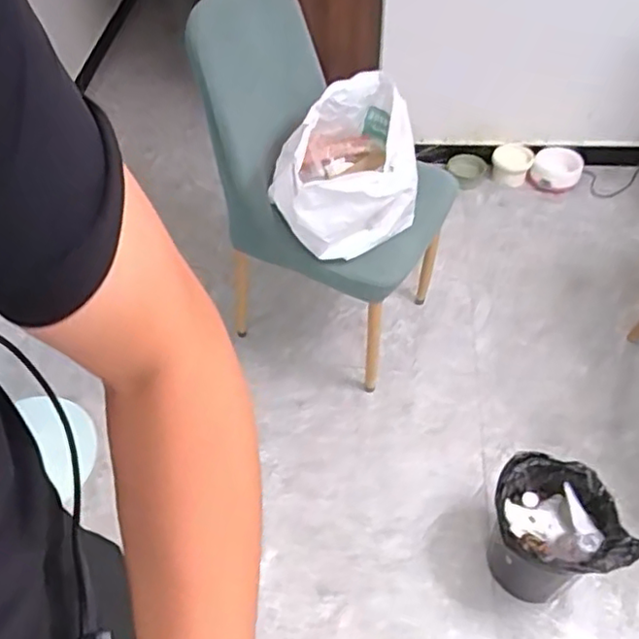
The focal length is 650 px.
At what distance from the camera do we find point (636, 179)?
2163 millimetres

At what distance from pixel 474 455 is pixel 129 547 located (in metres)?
1.391

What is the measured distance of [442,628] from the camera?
139.0cm

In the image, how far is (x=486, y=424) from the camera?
5.535ft

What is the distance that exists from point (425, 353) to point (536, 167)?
73.7 centimetres

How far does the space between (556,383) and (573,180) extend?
776 mm

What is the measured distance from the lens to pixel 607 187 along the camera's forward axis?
2.216 metres

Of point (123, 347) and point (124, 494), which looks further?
point (124, 494)

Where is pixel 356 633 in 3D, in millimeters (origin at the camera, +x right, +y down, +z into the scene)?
(78, 661, 1360)

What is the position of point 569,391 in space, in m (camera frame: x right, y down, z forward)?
(0.618, 0.181, 1.664)

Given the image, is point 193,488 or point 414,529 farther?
point 414,529

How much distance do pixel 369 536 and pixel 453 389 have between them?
47.3cm

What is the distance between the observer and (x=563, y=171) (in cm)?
209.6

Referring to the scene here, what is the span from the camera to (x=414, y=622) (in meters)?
1.390

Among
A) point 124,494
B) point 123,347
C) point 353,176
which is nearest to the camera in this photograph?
point 123,347

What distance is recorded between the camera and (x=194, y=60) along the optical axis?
1337 millimetres

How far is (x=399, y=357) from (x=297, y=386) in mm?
294

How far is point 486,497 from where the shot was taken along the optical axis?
1568 mm

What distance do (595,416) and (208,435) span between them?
1713 mm

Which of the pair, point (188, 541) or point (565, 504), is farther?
point (565, 504)

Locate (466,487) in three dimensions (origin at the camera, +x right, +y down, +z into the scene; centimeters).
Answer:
(34.8, 39.9, 156.7)

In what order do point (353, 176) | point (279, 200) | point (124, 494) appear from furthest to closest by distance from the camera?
point (279, 200)
point (353, 176)
point (124, 494)

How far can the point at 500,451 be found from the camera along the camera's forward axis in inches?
64.49
